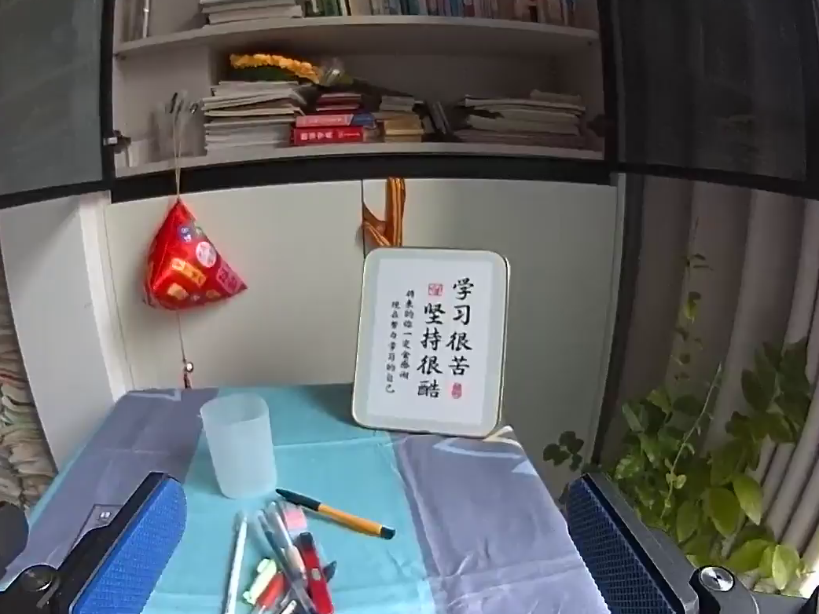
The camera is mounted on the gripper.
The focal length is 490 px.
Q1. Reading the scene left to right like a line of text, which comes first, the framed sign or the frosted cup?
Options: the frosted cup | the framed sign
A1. the frosted cup

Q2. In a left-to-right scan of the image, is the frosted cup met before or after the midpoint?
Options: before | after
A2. before

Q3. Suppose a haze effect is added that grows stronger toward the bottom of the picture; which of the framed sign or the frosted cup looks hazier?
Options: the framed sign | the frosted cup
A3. the frosted cup

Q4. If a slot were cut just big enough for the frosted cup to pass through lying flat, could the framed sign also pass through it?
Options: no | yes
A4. no

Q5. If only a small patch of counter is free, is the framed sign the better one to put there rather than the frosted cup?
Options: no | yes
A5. no

